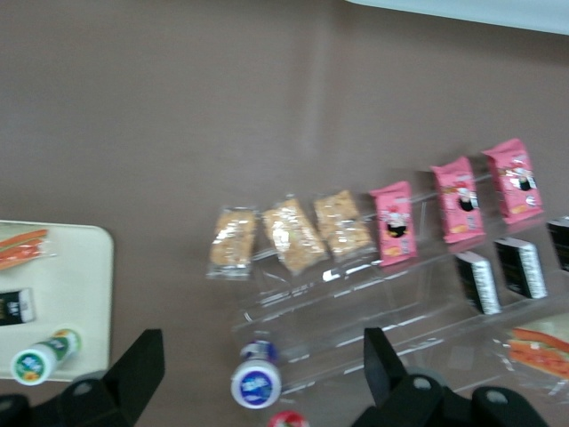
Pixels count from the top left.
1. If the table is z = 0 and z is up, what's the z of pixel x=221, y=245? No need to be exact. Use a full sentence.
Pixel x=221, y=245 is 4 centimeters above the table.
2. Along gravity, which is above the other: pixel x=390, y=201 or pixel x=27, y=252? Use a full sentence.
Of pixel x=390, y=201 and pixel x=27, y=252, pixel x=390, y=201 is higher.
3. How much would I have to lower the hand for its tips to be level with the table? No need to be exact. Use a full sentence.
The tool tip's height over the table is 42 centimeters.
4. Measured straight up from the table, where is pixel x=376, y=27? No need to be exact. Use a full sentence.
Pixel x=376, y=27 is 0 centimeters above the table.
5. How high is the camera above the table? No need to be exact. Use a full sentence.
The lens's height over the table is 58 centimeters.
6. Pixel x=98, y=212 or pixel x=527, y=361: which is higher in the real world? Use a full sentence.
Of pixel x=98, y=212 and pixel x=527, y=361, pixel x=527, y=361 is higher.
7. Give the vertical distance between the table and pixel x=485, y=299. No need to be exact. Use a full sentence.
Relative to the table, the height of pixel x=485, y=299 is 14 centimeters.
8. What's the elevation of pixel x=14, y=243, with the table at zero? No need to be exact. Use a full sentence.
Measured up from the table, pixel x=14, y=243 is at 5 centimeters.
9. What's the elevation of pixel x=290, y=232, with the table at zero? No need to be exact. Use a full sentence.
Pixel x=290, y=232 is 3 centimeters above the table.
